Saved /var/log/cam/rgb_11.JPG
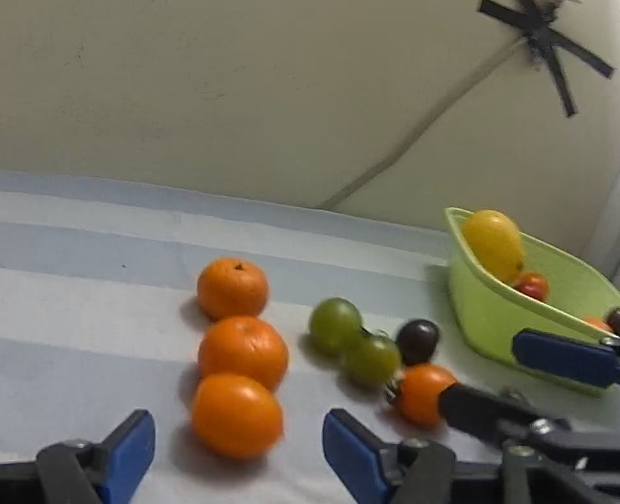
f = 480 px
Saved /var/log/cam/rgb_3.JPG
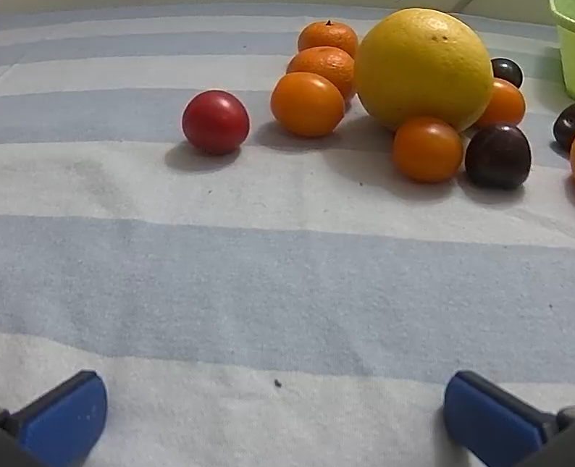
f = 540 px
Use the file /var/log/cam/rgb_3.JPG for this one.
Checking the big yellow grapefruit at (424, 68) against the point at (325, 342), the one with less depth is the point at (325, 342).
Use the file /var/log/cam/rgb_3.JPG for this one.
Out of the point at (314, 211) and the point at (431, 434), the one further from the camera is the point at (314, 211).
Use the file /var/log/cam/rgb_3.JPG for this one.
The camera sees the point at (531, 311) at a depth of 17.1 cm.
